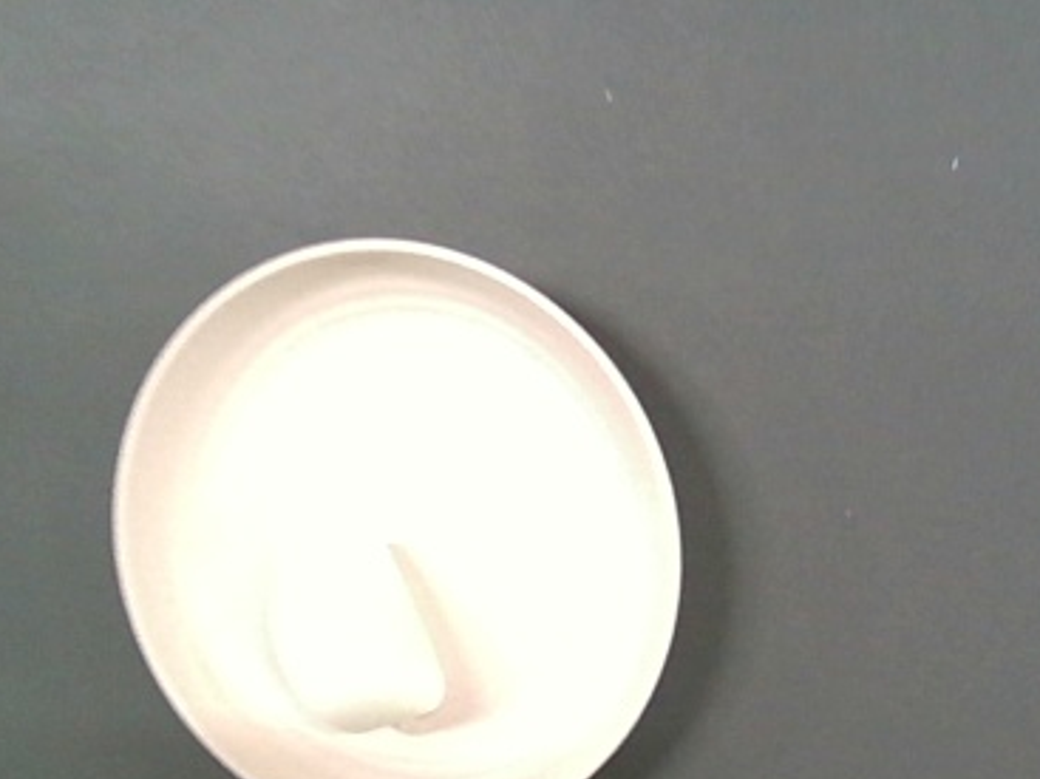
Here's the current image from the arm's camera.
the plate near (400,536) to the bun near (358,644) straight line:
4 cm
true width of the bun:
5 cm
